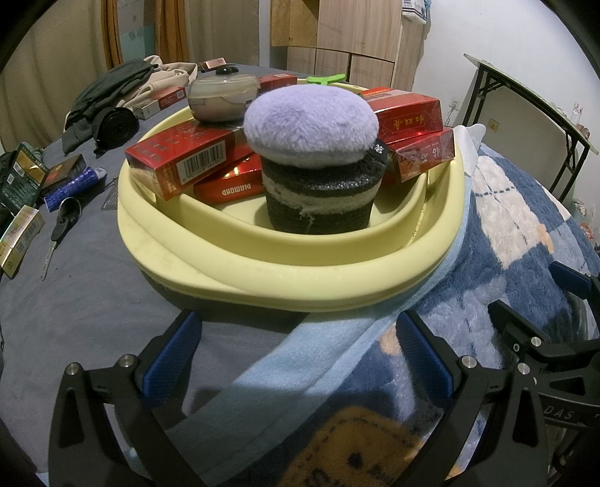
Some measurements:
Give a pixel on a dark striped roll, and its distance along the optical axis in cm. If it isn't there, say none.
(315, 124), 7.8 centimeters
